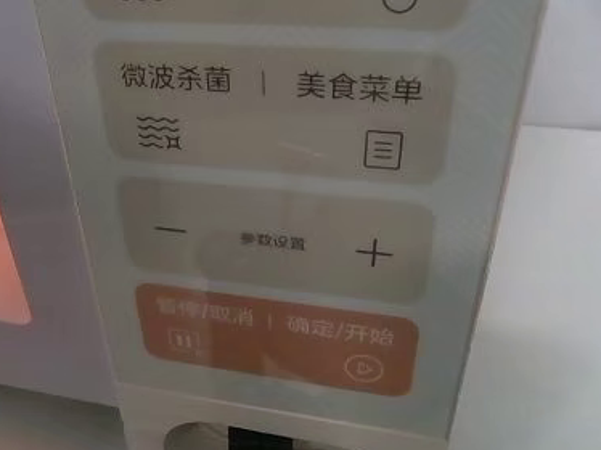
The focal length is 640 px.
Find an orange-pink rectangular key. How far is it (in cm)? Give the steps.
Location: (273, 343)
Opposite edges: (140, 320), (415, 359)
Size in pixels = √((415 − 140)² + (359 − 320)²) = 278 px
Physical size ≈ 5.9 cm
Depth = focal length × physical size / size in pixels = 640 × 5.9 / 278 = 13.6 cm
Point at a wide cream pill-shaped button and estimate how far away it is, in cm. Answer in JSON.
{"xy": [195, 447], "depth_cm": 16.9}
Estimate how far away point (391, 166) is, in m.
0.10
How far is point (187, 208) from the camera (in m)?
0.12
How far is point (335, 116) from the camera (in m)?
0.10
